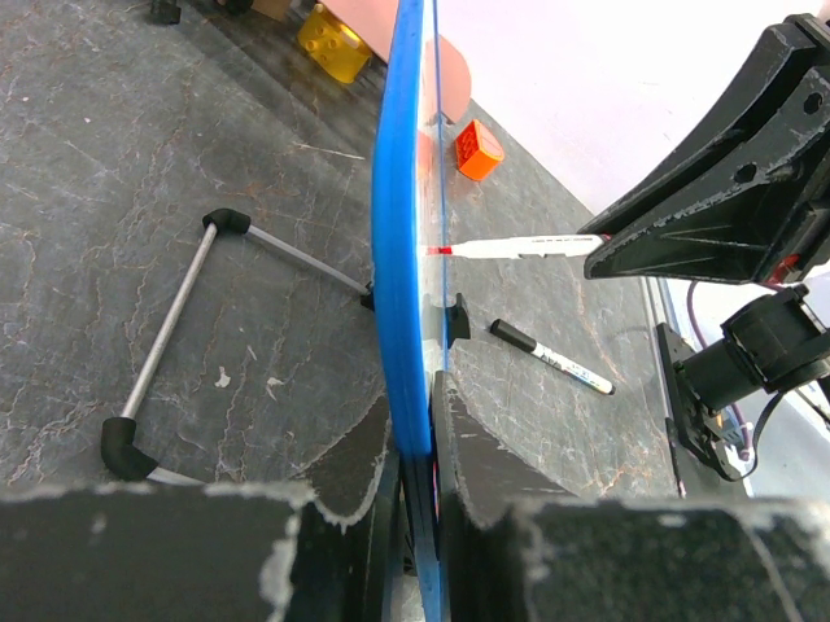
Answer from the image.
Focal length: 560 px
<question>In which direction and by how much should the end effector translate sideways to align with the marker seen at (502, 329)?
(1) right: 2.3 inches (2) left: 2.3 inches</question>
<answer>(1) right: 2.3 inches</answer>
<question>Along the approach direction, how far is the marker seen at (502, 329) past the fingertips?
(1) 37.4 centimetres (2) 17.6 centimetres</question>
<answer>(2) 17.6 centimetres</answer>
